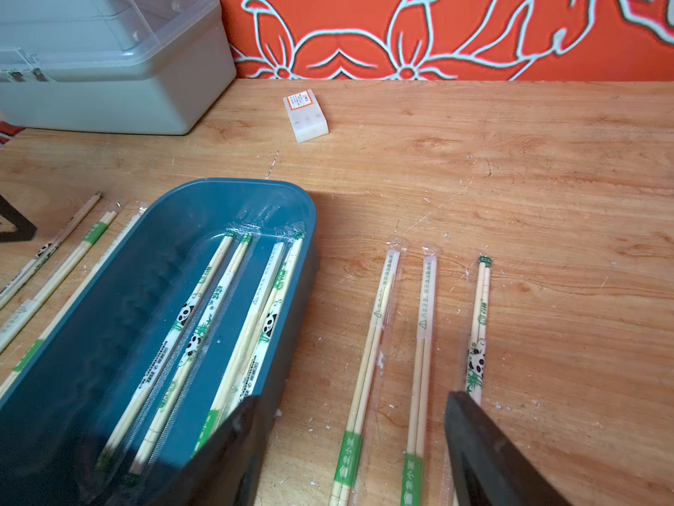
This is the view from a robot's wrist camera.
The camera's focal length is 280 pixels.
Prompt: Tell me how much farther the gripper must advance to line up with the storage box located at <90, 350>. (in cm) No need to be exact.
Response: Roughly 10 cm

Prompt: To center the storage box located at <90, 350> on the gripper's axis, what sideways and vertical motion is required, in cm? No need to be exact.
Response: 20 cm left / 7 cm down

